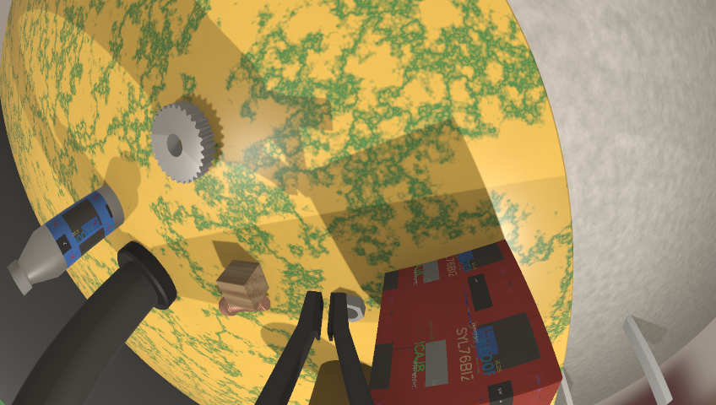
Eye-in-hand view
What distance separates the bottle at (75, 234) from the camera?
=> 138 mm
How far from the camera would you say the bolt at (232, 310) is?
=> 200 mm
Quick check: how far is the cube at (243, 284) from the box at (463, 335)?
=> 141 mm
